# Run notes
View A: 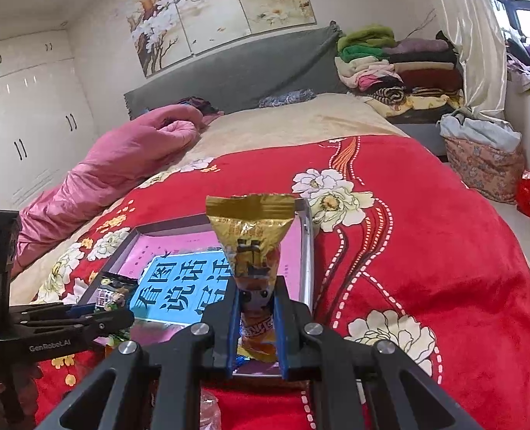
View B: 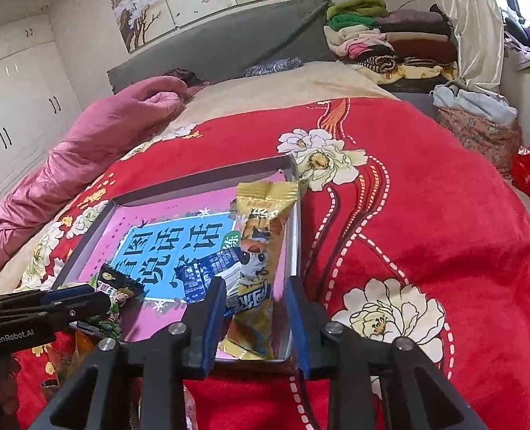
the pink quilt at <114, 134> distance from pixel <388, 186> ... 83.6 centimeters
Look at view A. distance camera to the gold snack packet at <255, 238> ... 8.8 centimeters
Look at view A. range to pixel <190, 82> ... 188.0 centimeters
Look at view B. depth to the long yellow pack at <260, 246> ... 12.5 centimeters
